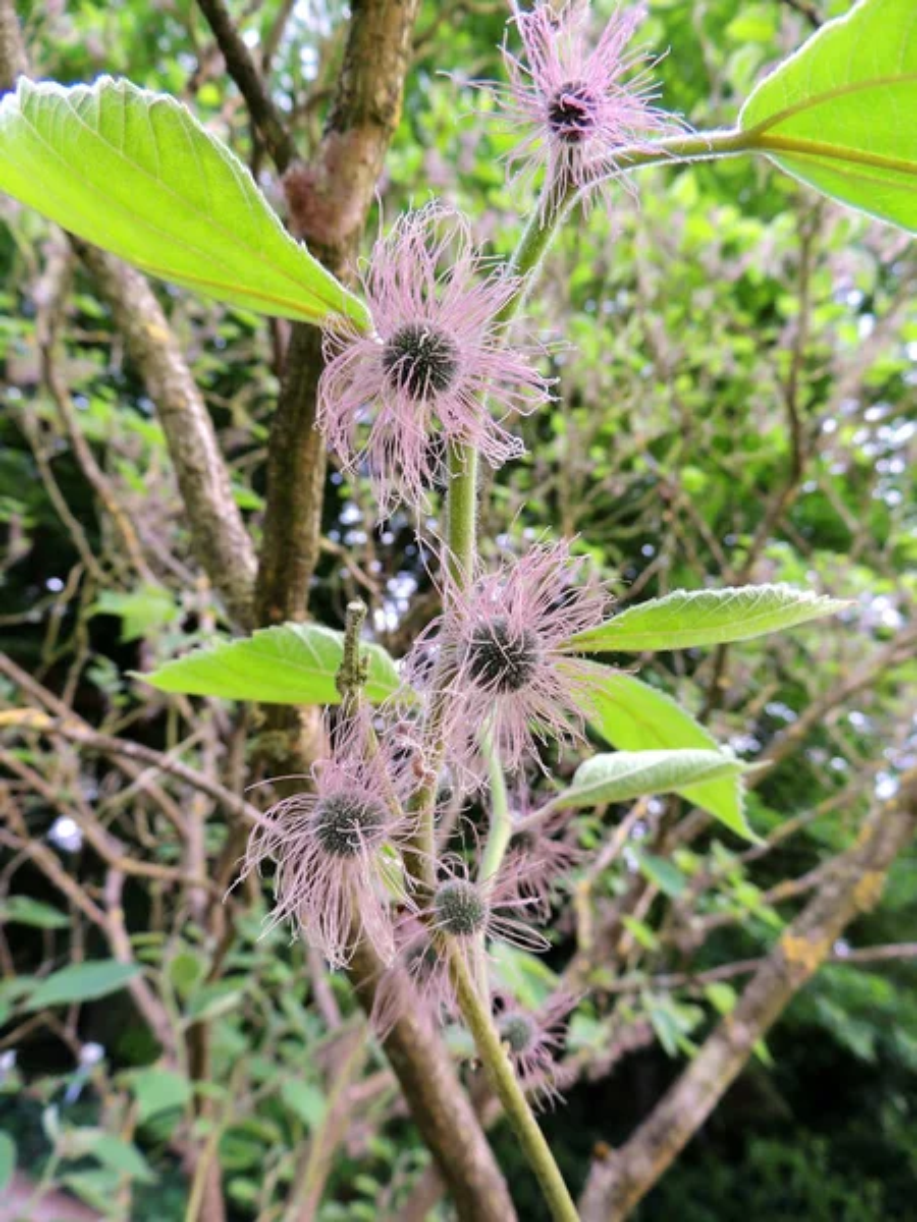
### Does the pink flower head at (424, 361) stretch wider than 2cm?
(A) No (B) Yes
B

### Judging by the image, how wide do you think the dark flower core at (420, 361) is?
(A) 1.1cm (B) 2.3cm (C) 4.8cm
A

### What depth would a depth sensor at the camera report for the pink flower head at (424, 361)?
(A) 40.7cm (B) 18.5cm
B

